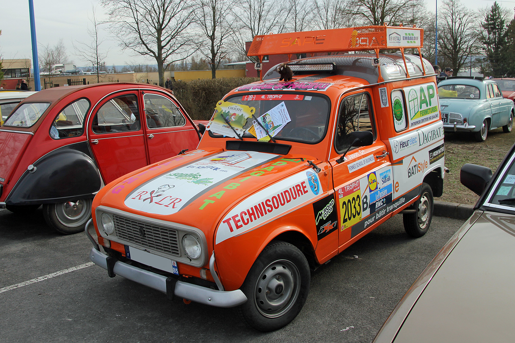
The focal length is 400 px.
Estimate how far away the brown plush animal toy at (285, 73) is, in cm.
449.6
